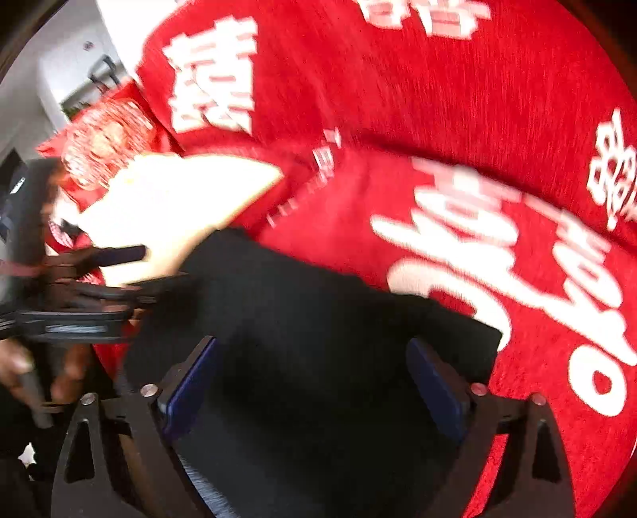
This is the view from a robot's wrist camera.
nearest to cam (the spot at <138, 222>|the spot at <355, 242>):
the spot at <355, 242>
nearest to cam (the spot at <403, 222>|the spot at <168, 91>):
the spot at <403, 222>
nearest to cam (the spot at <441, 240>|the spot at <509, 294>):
the spot at <509, 294>
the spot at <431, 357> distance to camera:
0.090 metres
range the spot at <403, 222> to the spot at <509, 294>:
0.141 metres
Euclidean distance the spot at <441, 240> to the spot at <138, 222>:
0.520 metres
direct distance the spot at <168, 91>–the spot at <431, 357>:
0.848 metres
